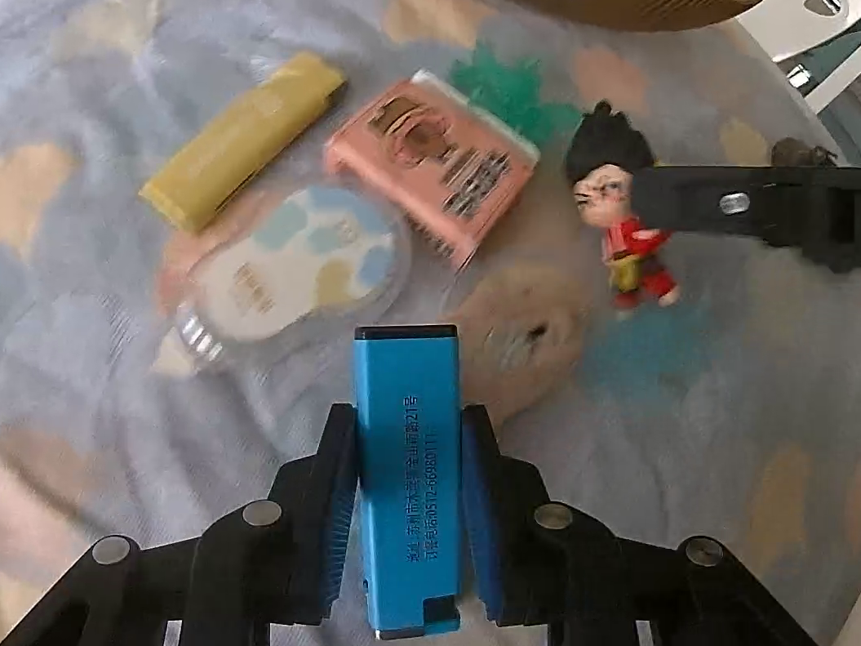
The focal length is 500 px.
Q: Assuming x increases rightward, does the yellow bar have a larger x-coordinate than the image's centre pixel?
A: no
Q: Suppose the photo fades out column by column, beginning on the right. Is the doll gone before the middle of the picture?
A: yes
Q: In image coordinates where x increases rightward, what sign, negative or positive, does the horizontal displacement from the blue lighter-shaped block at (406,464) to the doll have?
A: positive
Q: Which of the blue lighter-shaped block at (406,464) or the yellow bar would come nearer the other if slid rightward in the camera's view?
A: the yellow bar
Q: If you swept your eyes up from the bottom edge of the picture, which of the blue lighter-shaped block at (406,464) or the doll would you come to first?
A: the blue lighter-shaped block
